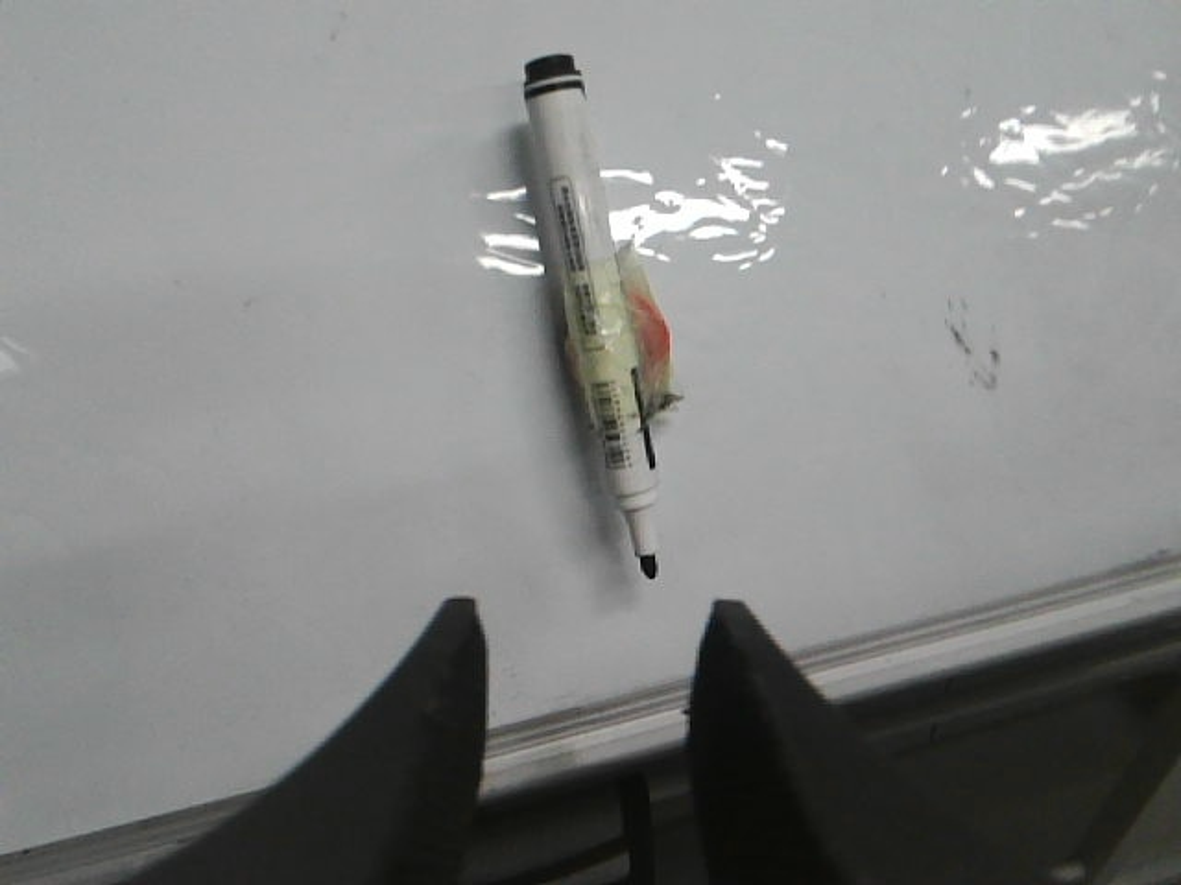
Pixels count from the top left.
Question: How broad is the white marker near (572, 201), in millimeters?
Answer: About 17 millimeters

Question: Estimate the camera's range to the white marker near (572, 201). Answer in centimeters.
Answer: About 23.0 centimeters

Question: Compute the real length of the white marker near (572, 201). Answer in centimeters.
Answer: About 13.8 centimeters

